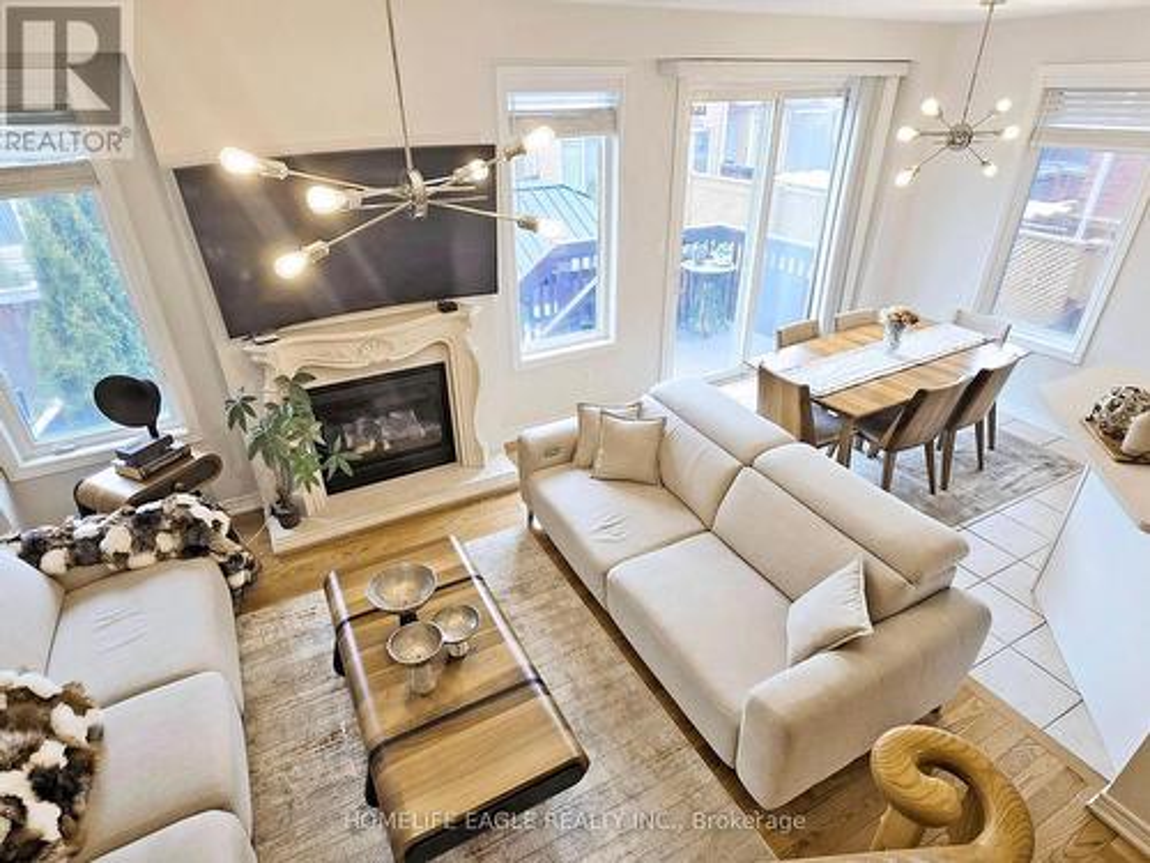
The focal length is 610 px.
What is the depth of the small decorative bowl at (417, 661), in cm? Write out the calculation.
Edges: (416, 620), (416, 695)
True span ≈ 26.3 cm
Apparent span = 695 - 620 = 75 px
Distance = focal length × true span / apparent span = 610 × 26.3 / 75 = 213.9 cm
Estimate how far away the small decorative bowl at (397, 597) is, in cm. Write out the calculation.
Edges: (420, 563), (385, 612)
True span ≈ 23.3 cm
Apparent span = √((420 - 385)² + (612 - 563)²) = 60 px
Distance = focal length × true span / apparent span = 610 × 23.3 / 60 = 236.9 cm
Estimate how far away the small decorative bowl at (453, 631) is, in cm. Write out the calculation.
Edges: (457, 604), (457, 659)
True span ≈ 20.0 cm
Apparent span = 659 - 604 = 55 px
Distance = focal length × true span / apparent span = 610 × 20.0 / 55 = 221.8 cm
